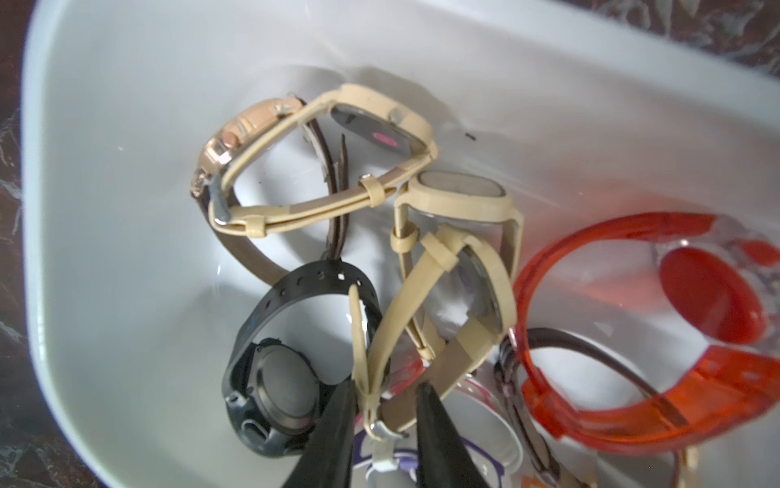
Suppose someone at the camera is told the black watch @ (274, 388) is rightward of the beige watch @ (494, 291). Were they told the truth?
No.
Rotate the picture 270 degrees clockwise. Does the beige watch @ (494, 291) end up above or below the black watch @ (274, 388)?
Above.
